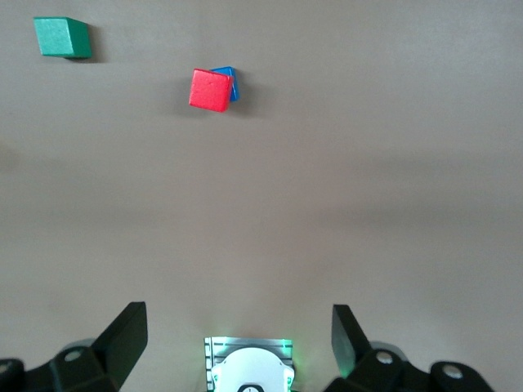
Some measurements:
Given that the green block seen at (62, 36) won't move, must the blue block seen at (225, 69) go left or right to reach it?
left

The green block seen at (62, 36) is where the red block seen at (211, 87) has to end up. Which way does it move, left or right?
left

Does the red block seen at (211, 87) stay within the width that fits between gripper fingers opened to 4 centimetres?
no

